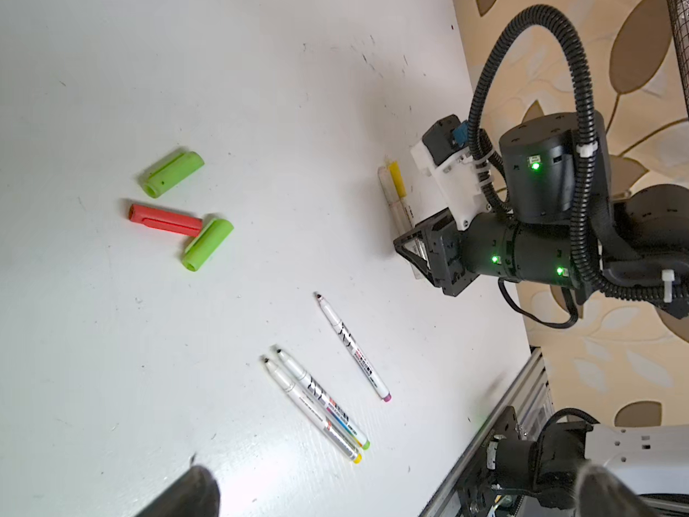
Should the hand be moved left or right to match up with the red cap at [159, 219]? Tell me briefly.
Left, as far as I can tell.

Vertical misalignment, gripper frame, to the red cap at [159, 219]: how much and which way, in inches? Tell me briefly.
0.5 inches up in the wrist view.

How much farther forward along the gripper's pointing direction is the red cap at [159, 219] than the fingertips, in inches? Answer in a sentence.
The red cap at [159, 219] is 6.3 inches ahead.

